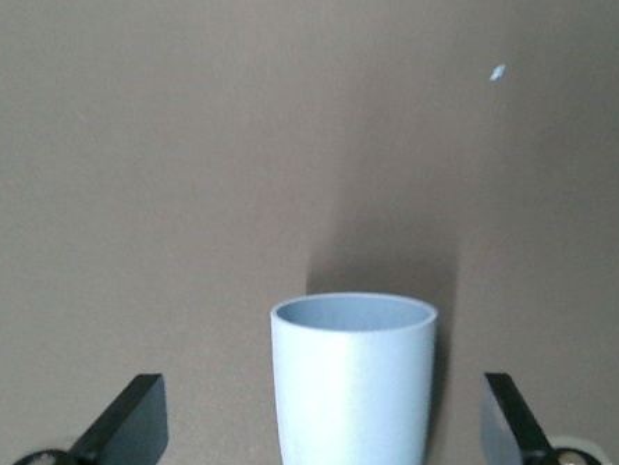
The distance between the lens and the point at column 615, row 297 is 28.0cm.
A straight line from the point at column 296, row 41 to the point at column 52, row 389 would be 23.7cm long.
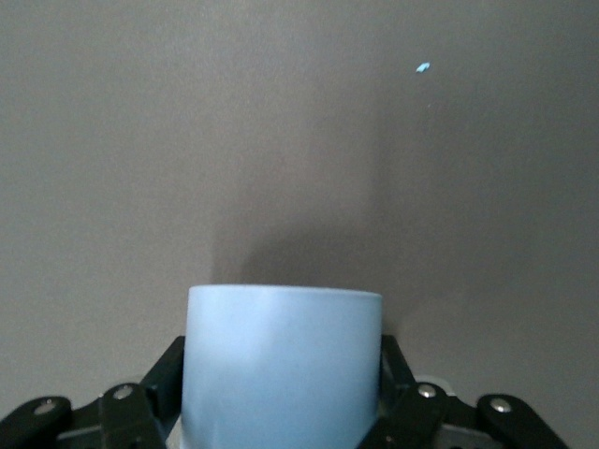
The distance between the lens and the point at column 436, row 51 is 18.9cm.
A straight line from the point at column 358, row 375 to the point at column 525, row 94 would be 16.7cm long.
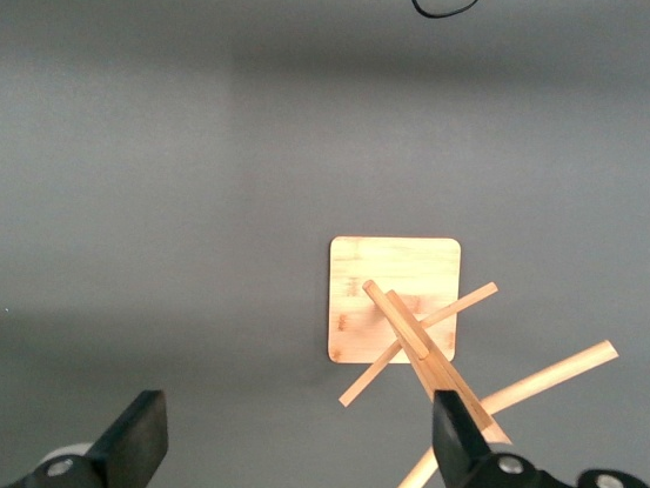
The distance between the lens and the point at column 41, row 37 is 53.5cm.
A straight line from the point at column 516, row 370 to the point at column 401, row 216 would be 25.4cm long.
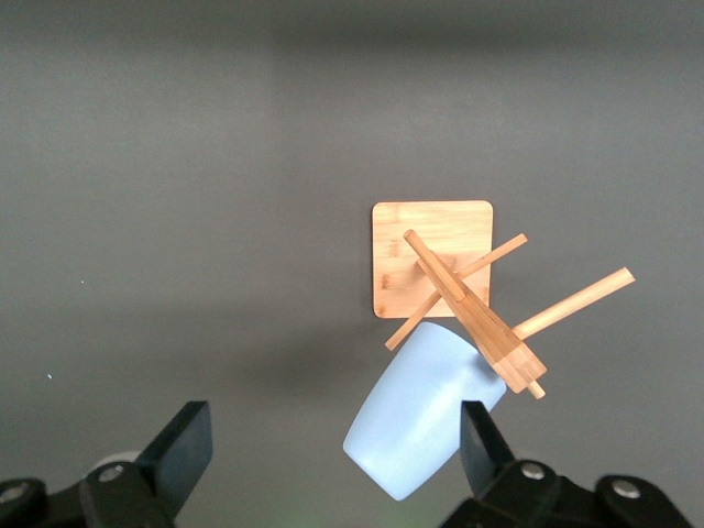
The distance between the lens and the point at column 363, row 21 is 53.1cm.
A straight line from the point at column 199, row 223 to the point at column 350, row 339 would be 26.3cm long.
